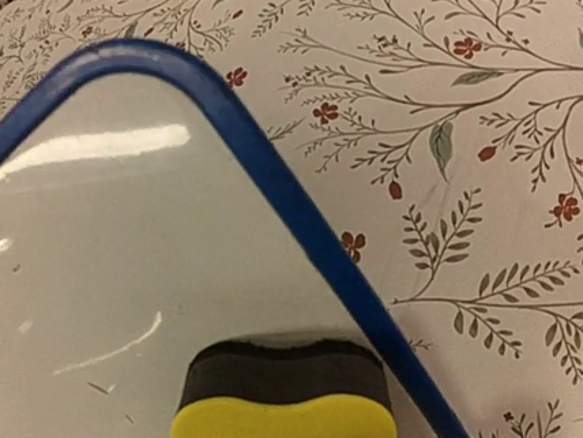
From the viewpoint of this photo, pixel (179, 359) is 8.5 centimeters away.
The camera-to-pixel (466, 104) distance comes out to 22.7 centimeters.
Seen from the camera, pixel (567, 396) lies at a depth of 16.4 centimeters.
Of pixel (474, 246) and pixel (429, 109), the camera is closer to pixel (474, 246).
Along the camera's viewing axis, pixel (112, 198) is 7.3 centimeters out.
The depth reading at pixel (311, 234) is 7.5 centimeters.
